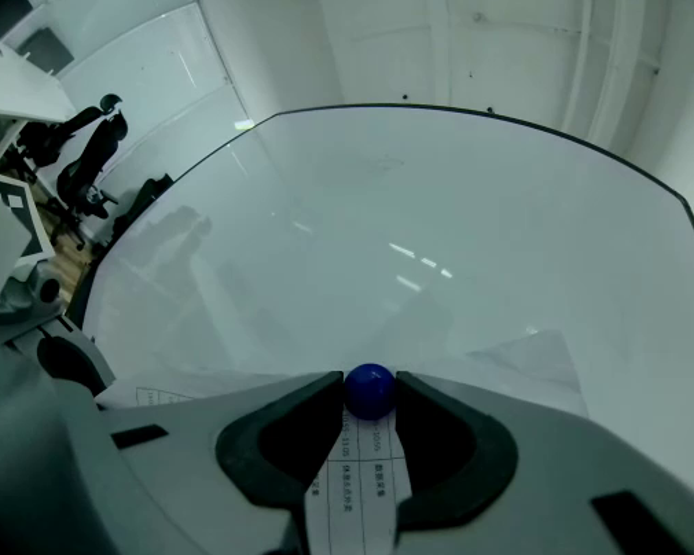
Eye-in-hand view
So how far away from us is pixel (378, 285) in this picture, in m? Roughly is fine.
0.14 m from the camera.
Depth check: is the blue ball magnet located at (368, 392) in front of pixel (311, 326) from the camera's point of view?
Yes.
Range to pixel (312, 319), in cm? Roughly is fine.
Depth: 14 cm.
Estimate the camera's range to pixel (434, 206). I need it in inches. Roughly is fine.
Estimated at 7 in.
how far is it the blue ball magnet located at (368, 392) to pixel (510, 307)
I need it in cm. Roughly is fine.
~10 cm
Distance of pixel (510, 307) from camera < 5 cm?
No.
